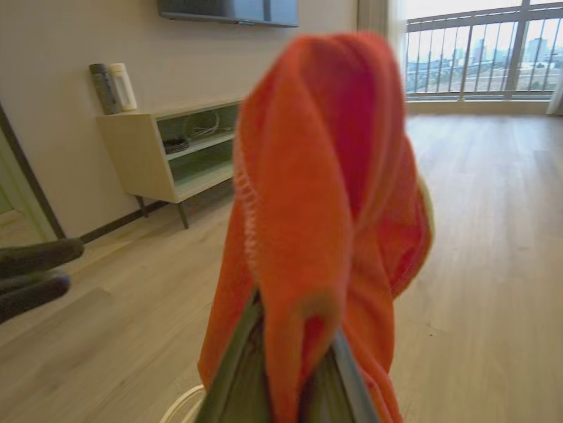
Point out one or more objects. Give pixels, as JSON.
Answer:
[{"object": "garment", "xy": [322, 175]}]

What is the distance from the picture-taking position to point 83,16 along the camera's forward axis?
1.20 meters

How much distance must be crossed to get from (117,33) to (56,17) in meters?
0.24

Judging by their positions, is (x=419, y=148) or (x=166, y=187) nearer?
(x=166, y=187)

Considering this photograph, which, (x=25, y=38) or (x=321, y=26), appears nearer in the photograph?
(x=25, y=38)

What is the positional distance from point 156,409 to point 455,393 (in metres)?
0.63

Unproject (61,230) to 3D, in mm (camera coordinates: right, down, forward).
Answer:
(-989, 87, 1305)

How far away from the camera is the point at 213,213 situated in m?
1.52

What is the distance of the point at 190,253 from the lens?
1.19 m

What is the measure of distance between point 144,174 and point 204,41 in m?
0.91

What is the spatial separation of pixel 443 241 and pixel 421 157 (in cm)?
112.3

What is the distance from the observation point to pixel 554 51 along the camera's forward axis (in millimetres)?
3020

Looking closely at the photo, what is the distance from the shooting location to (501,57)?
3.28 meters

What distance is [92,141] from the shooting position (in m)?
1.32

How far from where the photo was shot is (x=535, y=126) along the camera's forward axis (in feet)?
8.20

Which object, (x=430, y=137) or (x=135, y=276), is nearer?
(x=135, y=276)

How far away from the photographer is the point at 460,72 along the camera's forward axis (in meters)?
3.53

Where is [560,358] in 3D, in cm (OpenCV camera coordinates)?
(62.0, 32.6, 61.2)
